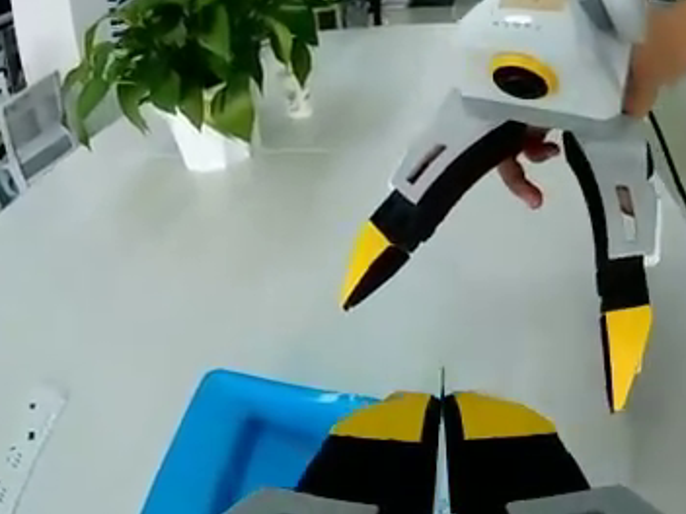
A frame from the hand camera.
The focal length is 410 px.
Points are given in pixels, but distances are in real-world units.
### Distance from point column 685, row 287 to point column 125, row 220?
About 65.8 centimeters.

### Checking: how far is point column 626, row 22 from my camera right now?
10.5 centimeters, roughly.

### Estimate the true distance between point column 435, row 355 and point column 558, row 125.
roughly 18.5 centimeters

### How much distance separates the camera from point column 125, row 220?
The depth is 52.1 centimeters.

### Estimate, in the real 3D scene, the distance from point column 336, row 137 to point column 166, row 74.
They're about 28.4 centimeters apart.

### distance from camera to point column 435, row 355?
Approximately 28.6 centimeters.

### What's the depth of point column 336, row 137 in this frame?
61.6 centimeters.

